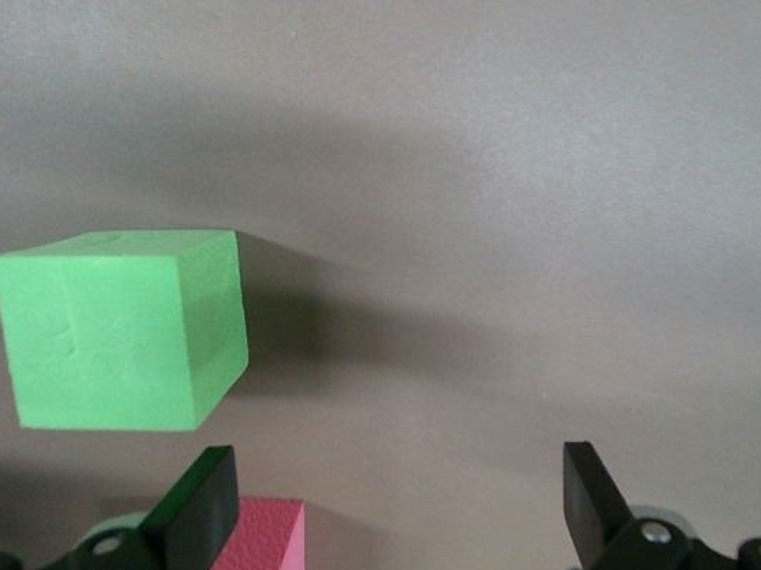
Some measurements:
Shift the hand to face the pale pink block seen at (260, 559): how much over and up or down (cm)? Answer in a sentence.
=> 6.0 cm left and 7.1 cm down should do it.
Shift the hand to face the green block seen at (124, 325): how much over and up or down (cm)? Answer in a sentence.
=> 9.0 cm left and 3.4 cm up should do it.
How far must the end effector move forward until its tips are level with the pale pink block seen at (260, 559) (cm)? Tell me briefly.
=> Close to 5.0 cm.
